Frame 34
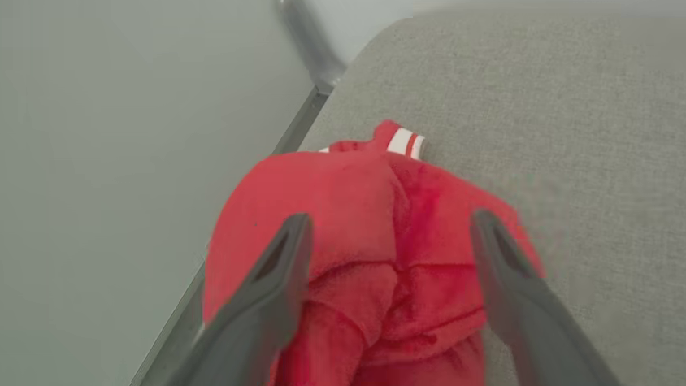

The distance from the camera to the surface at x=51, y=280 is 18.6 in.
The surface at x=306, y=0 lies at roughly 25.0 in from the camera.
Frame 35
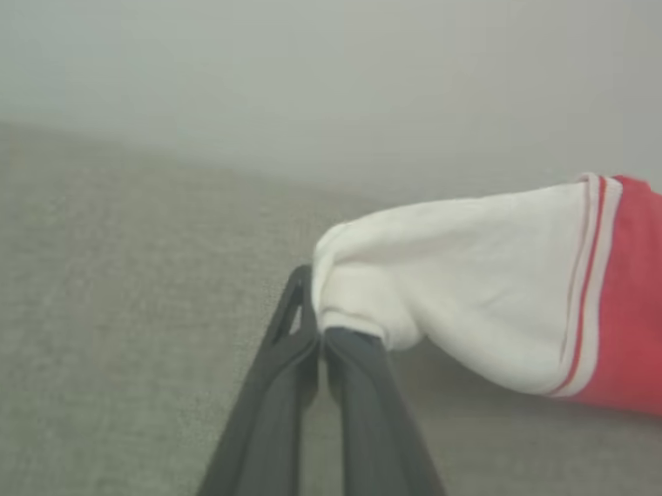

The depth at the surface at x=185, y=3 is 14.6 in.
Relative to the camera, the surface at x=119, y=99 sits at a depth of 16.8 in.
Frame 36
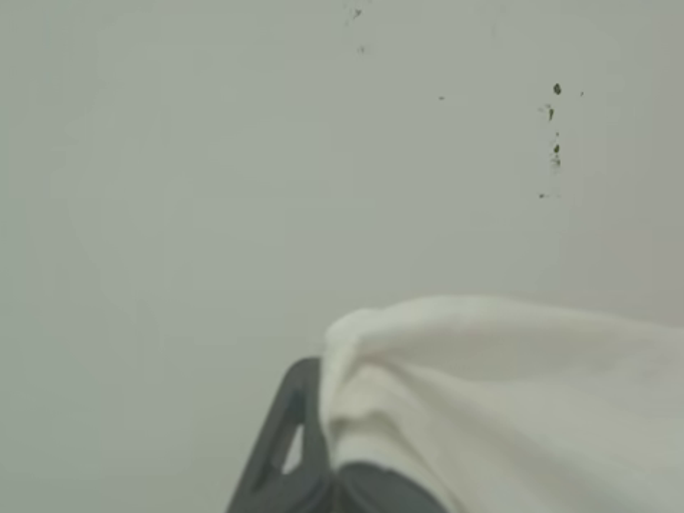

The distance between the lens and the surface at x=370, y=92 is 15.0 in.
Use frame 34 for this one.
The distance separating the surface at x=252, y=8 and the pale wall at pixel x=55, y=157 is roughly 11.9 in.
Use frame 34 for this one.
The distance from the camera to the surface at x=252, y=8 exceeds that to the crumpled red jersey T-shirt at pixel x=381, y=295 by 16.4 in.
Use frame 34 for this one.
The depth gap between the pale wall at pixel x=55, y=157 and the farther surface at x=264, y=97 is 7.4 in.
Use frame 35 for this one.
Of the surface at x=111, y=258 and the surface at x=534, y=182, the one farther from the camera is the surface at x=534, y=182.
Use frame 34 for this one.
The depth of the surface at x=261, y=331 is 2.9 in.
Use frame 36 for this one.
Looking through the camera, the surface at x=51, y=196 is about 13.8 in away.
